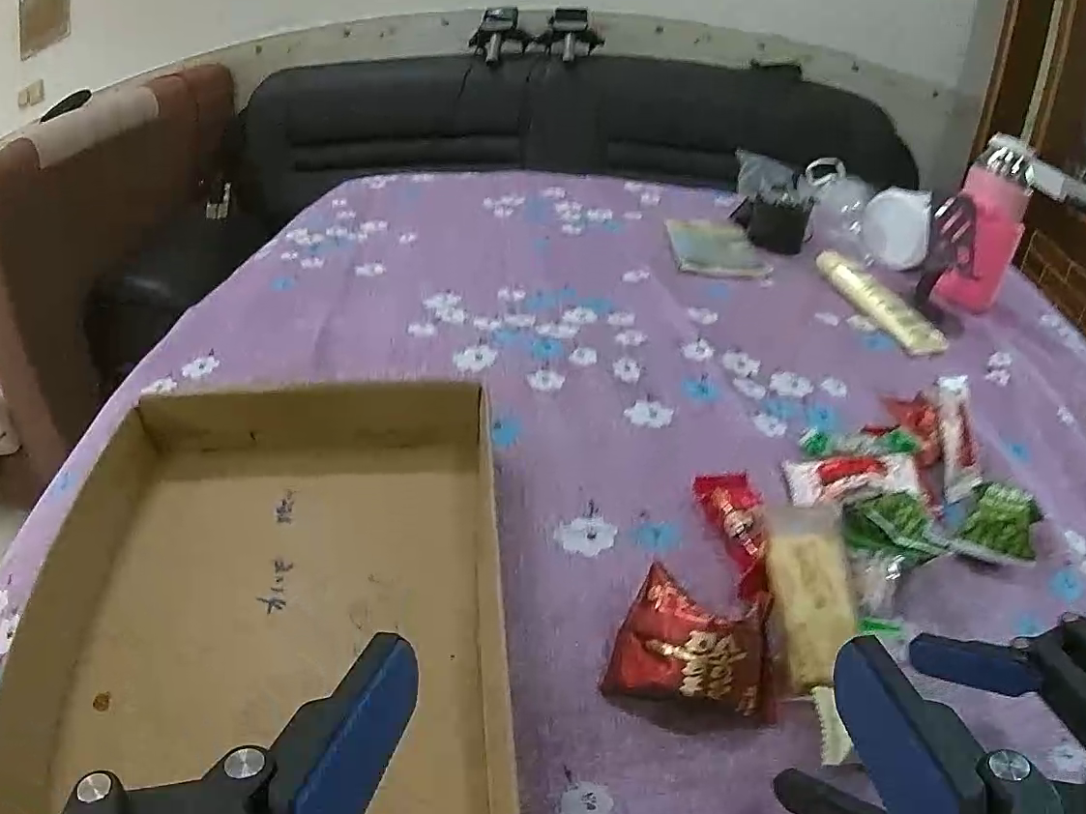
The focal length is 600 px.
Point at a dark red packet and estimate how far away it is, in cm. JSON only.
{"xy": [693, 652], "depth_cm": 19.7}
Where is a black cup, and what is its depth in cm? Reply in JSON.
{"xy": [776, 221], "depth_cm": 52.1}
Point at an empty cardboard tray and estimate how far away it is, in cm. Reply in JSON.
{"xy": [152, 632], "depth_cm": 18.6}
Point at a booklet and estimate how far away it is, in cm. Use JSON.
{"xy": [713, 246], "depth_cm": 51.4}
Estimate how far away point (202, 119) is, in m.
1.08
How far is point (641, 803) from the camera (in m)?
0.18
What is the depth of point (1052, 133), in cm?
98.9
